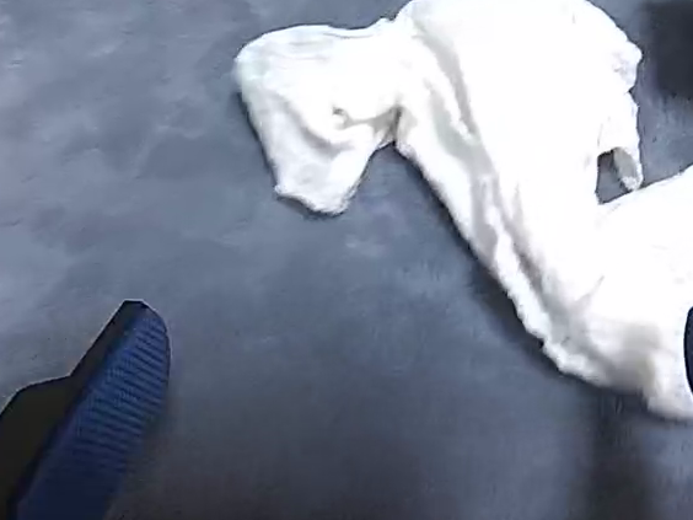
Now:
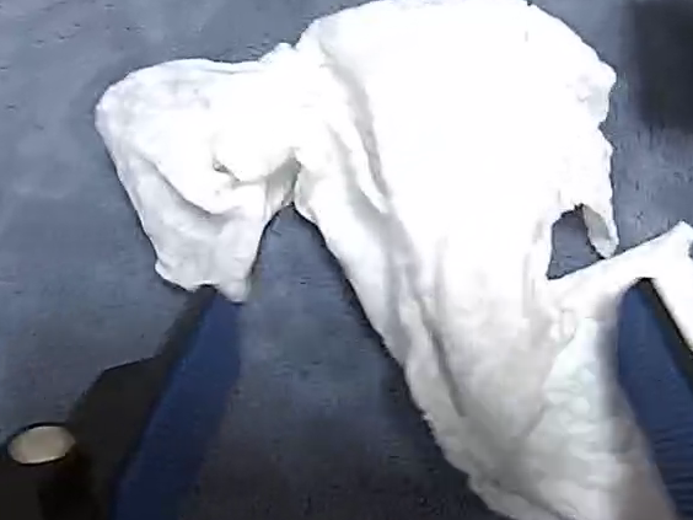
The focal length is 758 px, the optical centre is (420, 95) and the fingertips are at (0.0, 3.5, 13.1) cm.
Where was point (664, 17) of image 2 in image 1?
[674, 15]
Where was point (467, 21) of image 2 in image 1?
[527, 6]
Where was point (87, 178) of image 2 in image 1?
[218, 121]
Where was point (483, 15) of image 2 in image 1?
[540, 2]
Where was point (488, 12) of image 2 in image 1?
[544, 0]
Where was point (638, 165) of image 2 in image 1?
[655, 123]
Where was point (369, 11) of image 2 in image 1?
out of view
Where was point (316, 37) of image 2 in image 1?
[411, 13]
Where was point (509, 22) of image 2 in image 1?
[560, 8]
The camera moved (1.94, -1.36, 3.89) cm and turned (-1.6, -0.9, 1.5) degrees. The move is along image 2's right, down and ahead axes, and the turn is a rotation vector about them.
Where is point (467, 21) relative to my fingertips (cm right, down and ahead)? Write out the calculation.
Same point in image 1: (527, 6)
Lens distortion: small
With the camera's turn undone = (527, 6) rotated by (1.6, 0.9, -1.5) degrees = (537, -19)
Shift in x = 537 − 467 = 70 px
Pixels from centre = 537 − 420 = 117 px
Depth = (focal length × move right − pixels from centre × move ahead) / shift = (758 × 1.94 − 117 × 3.89) / 70 = (1470.52 − 455.13) / 70 = 1015.39 / 70 = 14.5 cm
Right of the camera = (x − centre x) × depth / focal length = (467 − 420) × 14.5 / 758 = 0.9 cm
Down from the camera = (y − centre y) × depth / focal length = (21 − 95) × 14.5 / 758 = -1.4 cm
Offset = (right, down, depth) − fingertips = (0.9, -1.4, 14.5) − (0.0, 3.5, 13.1) = (0.9, -4.9, 1.4) cm
Between the fingers? no
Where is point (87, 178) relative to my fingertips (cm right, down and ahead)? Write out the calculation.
Same point in image 1: (218, 121)
Lens distortion: too large to triangulate
Estimated depth ≈ 13.7 cm
Right of the camera ≈ -6.5 cm
Down from the camera ≈ 1.6 cm
Offset = (right, down, depth) − fingertips = (-6.5, 1.6, 13.7) − (0.0, 3.5, 13.1) = (-6.5, -1.9, 0.6) cm
Between the fingers? no
